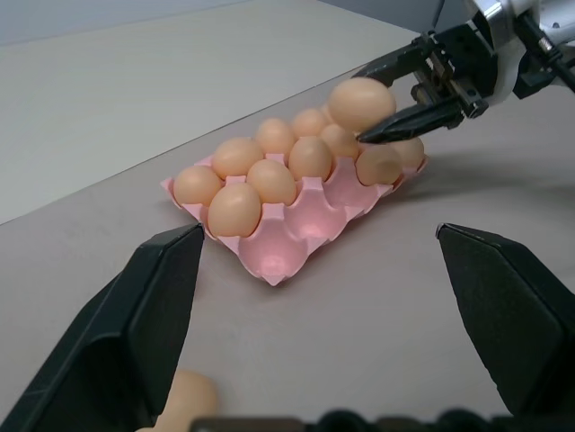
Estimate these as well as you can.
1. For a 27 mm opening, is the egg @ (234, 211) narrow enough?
no
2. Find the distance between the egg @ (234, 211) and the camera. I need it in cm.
Depth: 25.6 cm.
